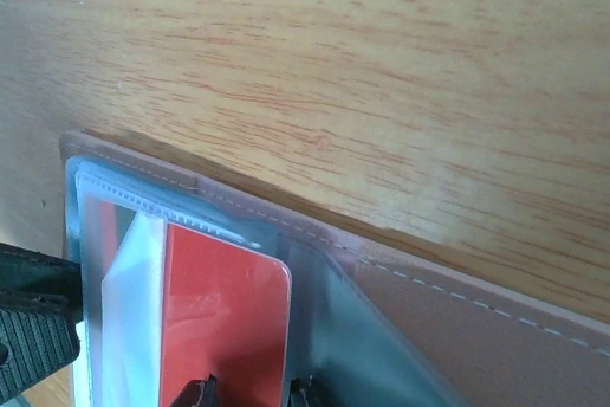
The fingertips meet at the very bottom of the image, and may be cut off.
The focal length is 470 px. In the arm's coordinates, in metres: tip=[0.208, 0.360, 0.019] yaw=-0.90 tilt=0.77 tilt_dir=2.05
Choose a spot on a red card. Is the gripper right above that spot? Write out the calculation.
Red card: pixel (225, 314)
Going straight down, the gripper lands at: (253, 404)
Error right in the picture ~ -0.003 m
Error up in the picture ~ 0.020 m
Picture right, in the arm's axes = (cos(yaw), sin(yaw)) = (cos(-0.90), sin(-0.90)) = (0.622, -0.783)
Picture up, in the arm's axes = (-sin(yaw), cos(yaw)) = (0.783, 0.622)
Move = error right * picture right + error up * picture up = -0.003 * (0.622, -0.783) + 0.020 * (0.783, 0.622) = (0.014, 0.015) m
New position = tip + move = (0.208, 0.360) + (0.014, 0.015) = (0.222, 0.375) m
Length of the move = sqrt(0.014**2 + 0.015**2) = 0.021 m
Lined up (within 0.02 m)? 0.021 >= 0.02, so no
